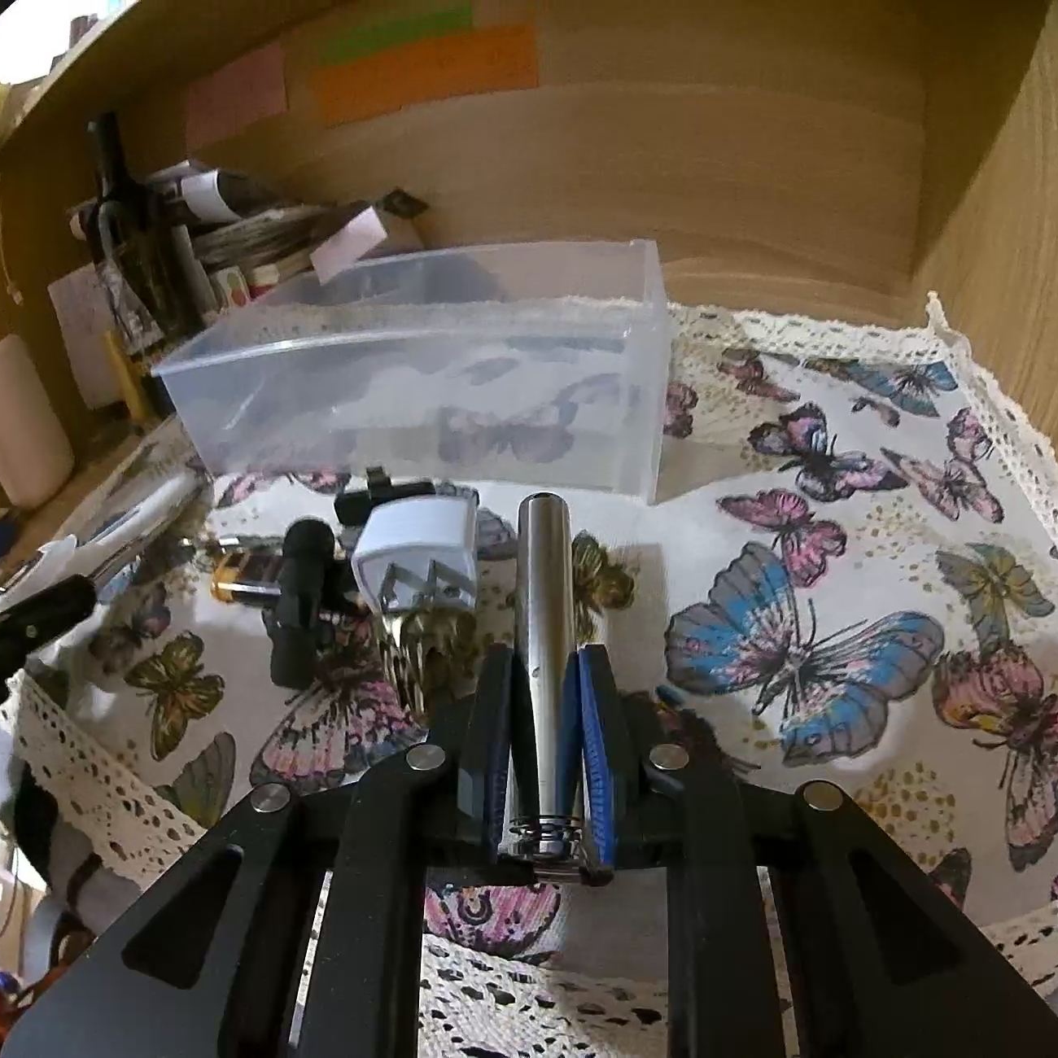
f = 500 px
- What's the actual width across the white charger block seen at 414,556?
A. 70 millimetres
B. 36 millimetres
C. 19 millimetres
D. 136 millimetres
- B
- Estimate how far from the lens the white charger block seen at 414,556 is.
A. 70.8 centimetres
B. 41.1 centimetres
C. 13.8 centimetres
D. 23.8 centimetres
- C
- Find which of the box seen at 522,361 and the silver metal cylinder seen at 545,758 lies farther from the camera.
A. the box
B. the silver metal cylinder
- A
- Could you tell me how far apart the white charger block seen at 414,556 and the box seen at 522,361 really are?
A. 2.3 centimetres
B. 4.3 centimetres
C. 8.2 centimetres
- C
